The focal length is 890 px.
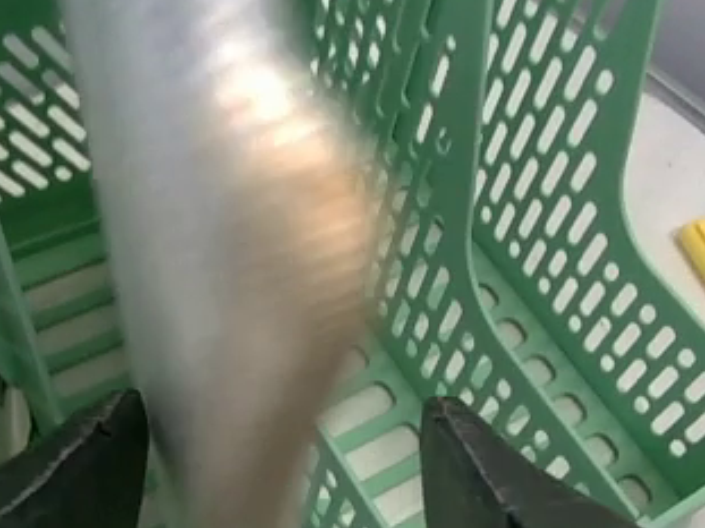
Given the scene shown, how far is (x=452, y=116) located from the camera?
12.37 inches

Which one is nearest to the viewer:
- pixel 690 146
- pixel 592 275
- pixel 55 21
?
pixel 55 21

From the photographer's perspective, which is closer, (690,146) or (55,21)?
(55,21)

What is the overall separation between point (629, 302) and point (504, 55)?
12.7cm

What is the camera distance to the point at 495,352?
0.345m

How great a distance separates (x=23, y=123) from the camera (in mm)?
358

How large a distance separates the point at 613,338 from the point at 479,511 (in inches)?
12.83

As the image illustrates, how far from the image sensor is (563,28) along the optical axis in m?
0.371

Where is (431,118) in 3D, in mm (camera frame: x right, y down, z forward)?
(29, -53, 333)

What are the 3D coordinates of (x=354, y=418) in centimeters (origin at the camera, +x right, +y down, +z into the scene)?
(0.1, 7.1, 40.7)

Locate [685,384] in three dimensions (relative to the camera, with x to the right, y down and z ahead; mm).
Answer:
(140, 51, 378)

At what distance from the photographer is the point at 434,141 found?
0.330m

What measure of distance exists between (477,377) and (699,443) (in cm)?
10.2

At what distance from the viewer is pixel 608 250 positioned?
0.391 metres

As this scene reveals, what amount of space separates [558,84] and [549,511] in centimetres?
31.5

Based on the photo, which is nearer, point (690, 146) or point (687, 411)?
point (687, 411)

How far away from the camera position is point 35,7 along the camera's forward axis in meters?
0.318

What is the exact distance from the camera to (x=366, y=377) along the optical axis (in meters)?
0.418

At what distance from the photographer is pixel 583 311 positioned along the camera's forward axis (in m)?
0.437

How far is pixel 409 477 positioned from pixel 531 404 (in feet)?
0.267

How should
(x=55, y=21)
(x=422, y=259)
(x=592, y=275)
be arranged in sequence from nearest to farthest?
(x=55, y=21), (x=422, y=259), (x=592, y=275)

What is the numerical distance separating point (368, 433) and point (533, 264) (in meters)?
0.123

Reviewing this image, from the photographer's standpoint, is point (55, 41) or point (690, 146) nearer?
point (55, 41)
